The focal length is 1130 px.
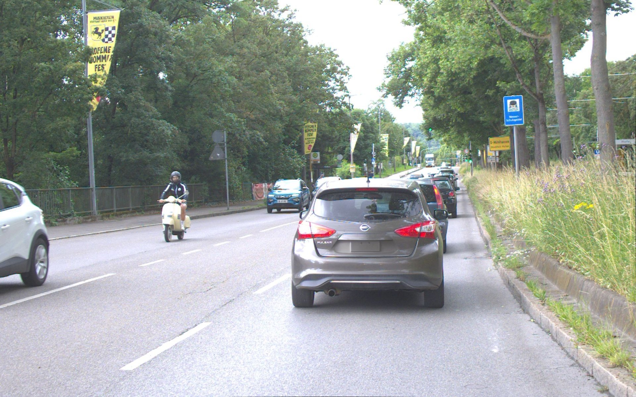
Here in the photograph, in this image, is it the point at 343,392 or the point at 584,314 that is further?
the point at 584,314

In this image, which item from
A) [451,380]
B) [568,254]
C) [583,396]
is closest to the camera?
[583,396]

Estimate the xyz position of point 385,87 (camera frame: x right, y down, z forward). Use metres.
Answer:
(3.87, -5.88, 62.75)

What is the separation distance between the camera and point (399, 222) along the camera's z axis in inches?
494

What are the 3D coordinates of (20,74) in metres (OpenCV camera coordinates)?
(-9.65, -3.90, 37.12)

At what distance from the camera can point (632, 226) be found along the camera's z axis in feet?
37.1

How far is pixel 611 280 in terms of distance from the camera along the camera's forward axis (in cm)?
1062

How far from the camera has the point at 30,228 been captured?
15207 mm

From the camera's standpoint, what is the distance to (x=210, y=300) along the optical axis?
554 inches

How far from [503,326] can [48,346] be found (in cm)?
452

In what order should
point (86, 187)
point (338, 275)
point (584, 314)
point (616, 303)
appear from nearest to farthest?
point (616, 303), point (584, 314), point (338, 275), point (86, 187)

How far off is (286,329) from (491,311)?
2739 mm

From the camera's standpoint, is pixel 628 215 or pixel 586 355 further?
pixel 628 215

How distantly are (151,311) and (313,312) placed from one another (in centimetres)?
185

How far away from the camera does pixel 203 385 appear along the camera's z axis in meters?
8.38

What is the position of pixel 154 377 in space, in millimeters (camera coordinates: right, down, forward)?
(-1233, 1400, 8699)

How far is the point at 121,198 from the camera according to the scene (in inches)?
1709

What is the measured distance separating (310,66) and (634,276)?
68908 millimetres

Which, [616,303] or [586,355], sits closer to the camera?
[586,355]

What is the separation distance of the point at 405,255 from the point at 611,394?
15.3ft

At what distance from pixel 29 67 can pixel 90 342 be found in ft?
92.9

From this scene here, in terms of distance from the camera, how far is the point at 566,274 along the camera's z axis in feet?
45.0

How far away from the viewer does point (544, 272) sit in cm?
1594
